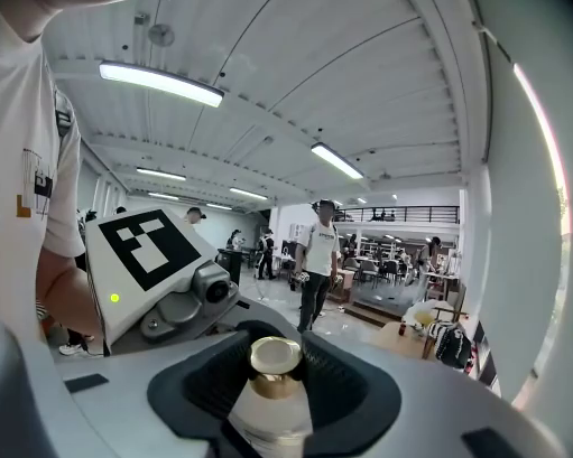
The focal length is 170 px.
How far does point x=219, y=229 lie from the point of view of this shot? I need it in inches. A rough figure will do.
225 in
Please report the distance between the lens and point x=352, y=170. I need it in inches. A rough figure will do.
104 in
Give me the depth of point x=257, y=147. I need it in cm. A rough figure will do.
297 cm
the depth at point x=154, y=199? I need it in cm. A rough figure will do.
510 cm
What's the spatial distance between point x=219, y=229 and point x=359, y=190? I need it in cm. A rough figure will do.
463 cm
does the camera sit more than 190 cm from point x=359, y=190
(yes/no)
yes
